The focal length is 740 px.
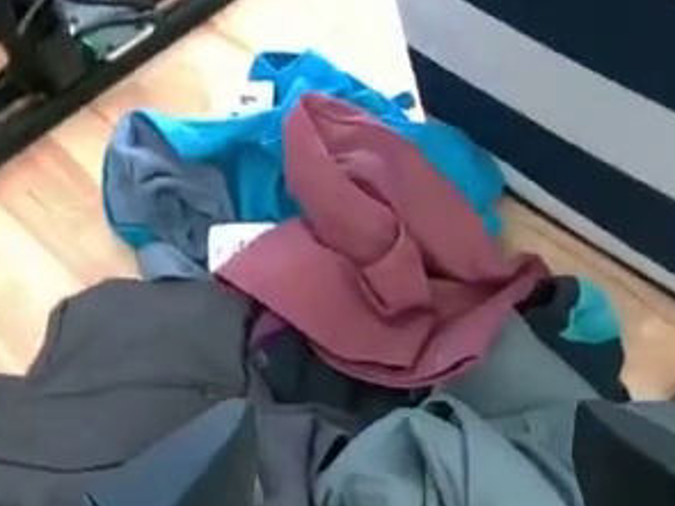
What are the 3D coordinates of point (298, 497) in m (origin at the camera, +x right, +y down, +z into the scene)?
(-0.016, 0.101, 0.298)

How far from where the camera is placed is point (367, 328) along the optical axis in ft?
1.420

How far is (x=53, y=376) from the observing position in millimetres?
445

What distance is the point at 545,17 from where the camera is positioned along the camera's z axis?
0.369 metres

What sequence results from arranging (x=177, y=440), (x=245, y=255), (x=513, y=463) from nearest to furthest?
(x=177, y=440), (x=513, y=463), (x=245, y=255)

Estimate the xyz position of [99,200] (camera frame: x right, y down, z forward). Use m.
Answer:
(-0.180, -0.039, 0.569)

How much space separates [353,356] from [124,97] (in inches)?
13.20

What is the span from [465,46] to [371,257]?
0.135 m

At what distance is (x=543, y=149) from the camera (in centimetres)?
45.5

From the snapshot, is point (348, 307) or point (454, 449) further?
point (348, 307)

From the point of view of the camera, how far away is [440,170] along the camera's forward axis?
0.484 metres

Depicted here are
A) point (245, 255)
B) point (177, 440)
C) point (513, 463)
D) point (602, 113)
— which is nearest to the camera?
point (177, 440)

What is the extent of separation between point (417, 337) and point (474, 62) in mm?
166

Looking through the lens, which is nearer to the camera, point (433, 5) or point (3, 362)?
point (433, 5)

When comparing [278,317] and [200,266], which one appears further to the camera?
[200,266]

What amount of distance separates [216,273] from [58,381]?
0.114 m

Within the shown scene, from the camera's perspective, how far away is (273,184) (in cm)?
50.2

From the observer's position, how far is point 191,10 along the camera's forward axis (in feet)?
2.177

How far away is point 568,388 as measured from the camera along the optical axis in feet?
1.334

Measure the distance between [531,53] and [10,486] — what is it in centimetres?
35.3

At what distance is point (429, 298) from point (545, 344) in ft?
0.242

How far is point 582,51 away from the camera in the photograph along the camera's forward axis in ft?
1.201

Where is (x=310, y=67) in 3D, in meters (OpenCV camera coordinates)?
(-0.019, -0.131, 0.539)
